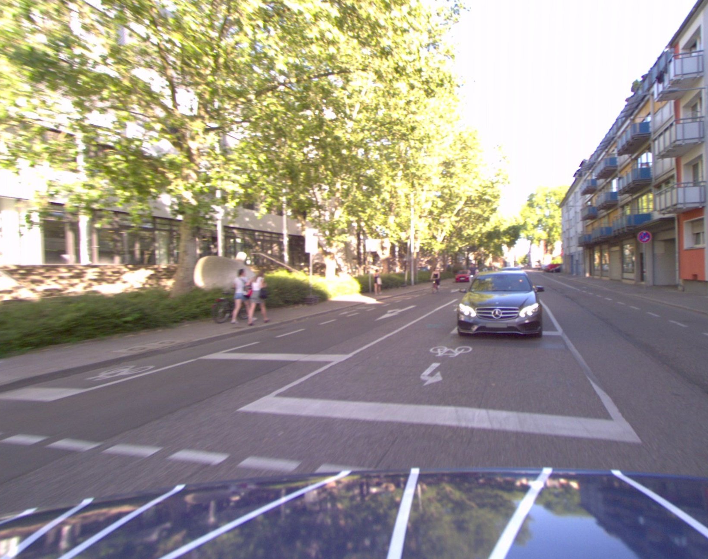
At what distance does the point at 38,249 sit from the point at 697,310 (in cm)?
2893

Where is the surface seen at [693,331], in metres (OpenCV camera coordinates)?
(8.42, 1.31, 8.47)

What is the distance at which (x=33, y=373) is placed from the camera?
807 centimetres

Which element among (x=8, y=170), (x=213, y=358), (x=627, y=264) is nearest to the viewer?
(x=213, y=358)

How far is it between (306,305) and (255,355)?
9.64 meters

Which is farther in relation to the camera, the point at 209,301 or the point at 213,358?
the point at 209,301

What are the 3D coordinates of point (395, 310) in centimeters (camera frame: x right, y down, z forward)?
(190, 130, 1658)

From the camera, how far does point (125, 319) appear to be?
10.9 m

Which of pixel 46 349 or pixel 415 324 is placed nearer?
pixel 46 349

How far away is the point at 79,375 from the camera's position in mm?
7828

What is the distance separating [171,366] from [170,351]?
1.31m

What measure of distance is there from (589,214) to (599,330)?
1289 inches

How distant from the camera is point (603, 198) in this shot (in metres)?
29.6

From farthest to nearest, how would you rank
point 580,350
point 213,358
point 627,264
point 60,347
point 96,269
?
point 627,264, point 96,269, point 60,347, point 213,358, point 580,350

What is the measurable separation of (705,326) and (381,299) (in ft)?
49.3

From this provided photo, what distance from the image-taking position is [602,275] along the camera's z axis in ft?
116

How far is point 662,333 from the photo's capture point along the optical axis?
27.8 ft

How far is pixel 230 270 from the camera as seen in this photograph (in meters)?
15.8

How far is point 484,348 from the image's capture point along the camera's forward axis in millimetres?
7849

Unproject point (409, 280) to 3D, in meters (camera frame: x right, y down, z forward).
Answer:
(5.85, 0.06, 38.91)

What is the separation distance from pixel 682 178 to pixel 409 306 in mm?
14658

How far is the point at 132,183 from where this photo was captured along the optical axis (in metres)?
12.2

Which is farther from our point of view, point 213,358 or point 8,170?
point 8,170
